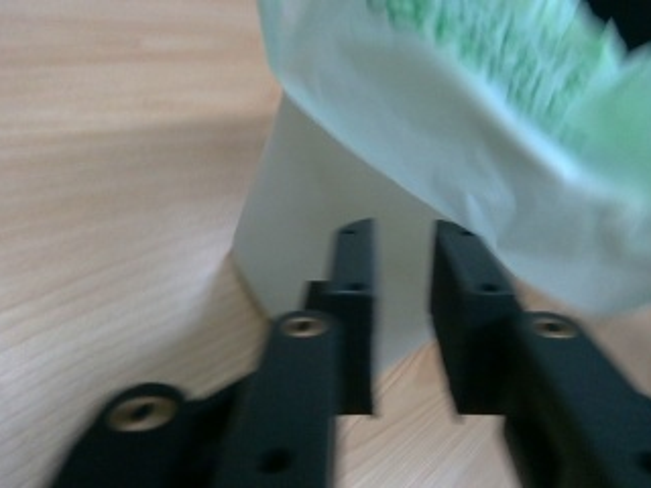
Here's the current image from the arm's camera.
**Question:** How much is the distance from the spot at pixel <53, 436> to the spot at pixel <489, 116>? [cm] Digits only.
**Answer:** 17.8

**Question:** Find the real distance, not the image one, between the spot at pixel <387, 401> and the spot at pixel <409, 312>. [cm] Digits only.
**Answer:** 8.4

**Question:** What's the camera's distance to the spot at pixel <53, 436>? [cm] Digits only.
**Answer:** 16.1

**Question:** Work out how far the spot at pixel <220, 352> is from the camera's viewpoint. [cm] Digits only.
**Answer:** 20.2

